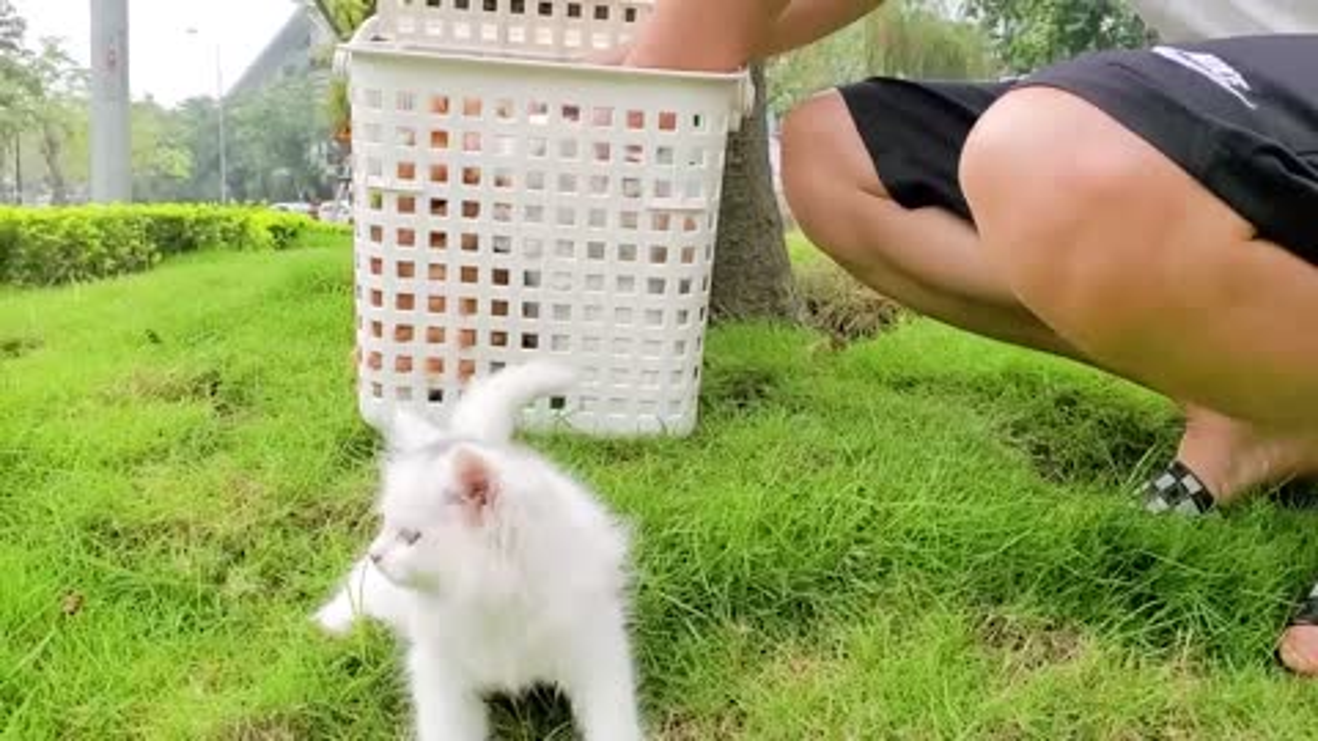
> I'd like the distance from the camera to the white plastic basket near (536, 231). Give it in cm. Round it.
approx. 211 centimeters
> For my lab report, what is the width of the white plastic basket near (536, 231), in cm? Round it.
approx. 37 centimeters
